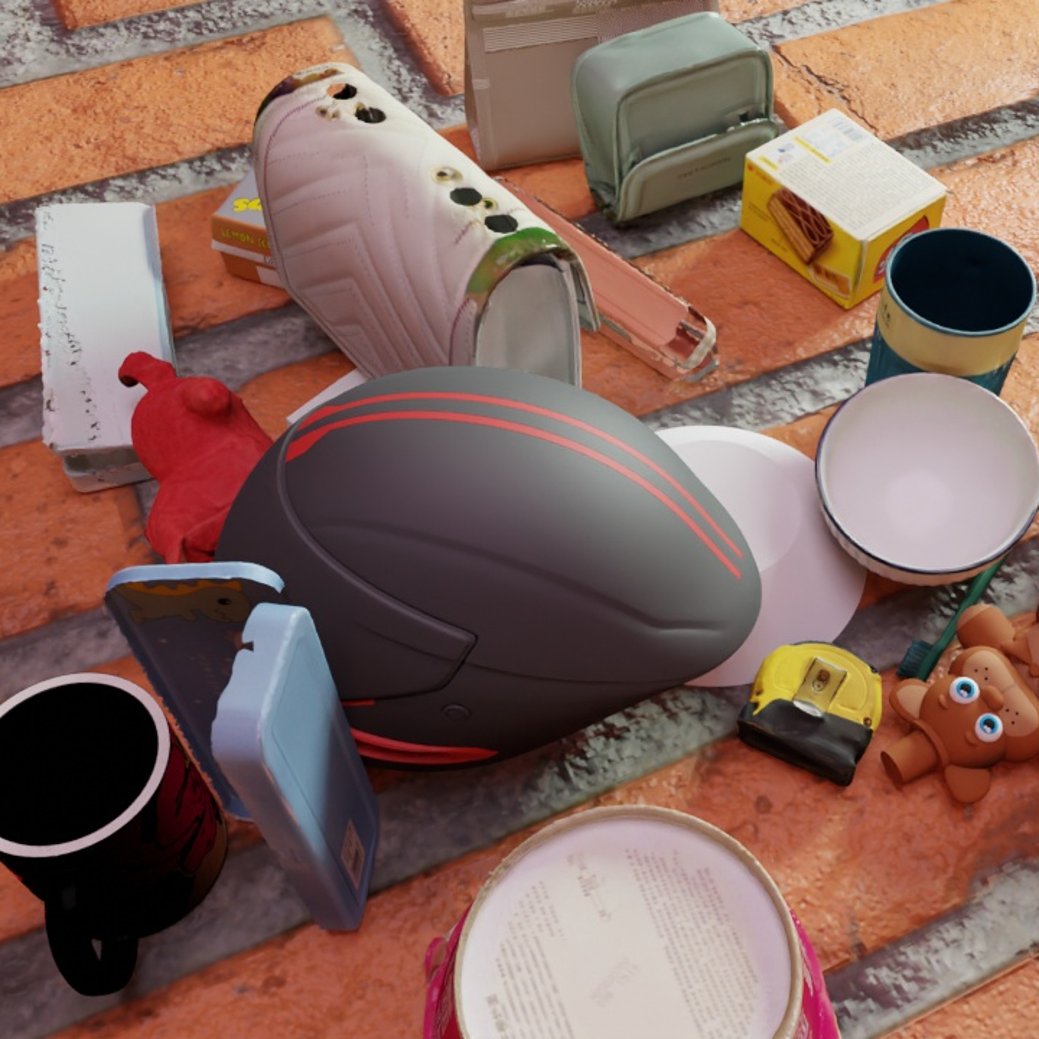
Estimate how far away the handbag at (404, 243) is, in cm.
71.8
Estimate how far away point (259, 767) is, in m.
0.488
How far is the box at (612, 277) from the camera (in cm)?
82.4
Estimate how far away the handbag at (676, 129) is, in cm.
86.2
